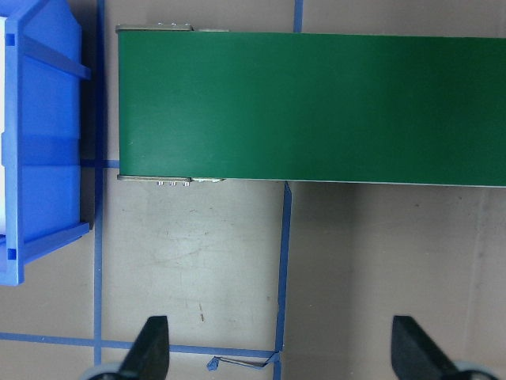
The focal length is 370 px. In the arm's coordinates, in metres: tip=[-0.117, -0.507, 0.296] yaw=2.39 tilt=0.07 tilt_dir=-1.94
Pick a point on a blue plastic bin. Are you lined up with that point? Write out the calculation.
Blue plastic bin: pixel (44, 71)
Where the gripper would land: (273, 225)
Error right in the image: about -0.228 m
Error up in the image: about 0.171 m
Image right, in the arm's axes = (cos(yaw), sin(yaw)) = (cos(2.39), sin(2.39)) = (-0.731, 0.683)
Image up, in the arm's axes = (-sin(yaw), cos(yaw)) = (-0.683, -0.731)
Move = error right * image right + error up * image up = -0.228 * (-0.731, 0.683) + 0.171 * (-0.683, -0.731) = (0.050, -0.281) m
New position = tip + move = (-0.117, -0.507) + (0.050, -0.281) = (-0.067, -0.788) m
Length of the move = sqrt(0.050^2 + (-0.281)^2) = 0.285 m
Lined up (within 0.02 m)? 0.285 >= 0.02, so no
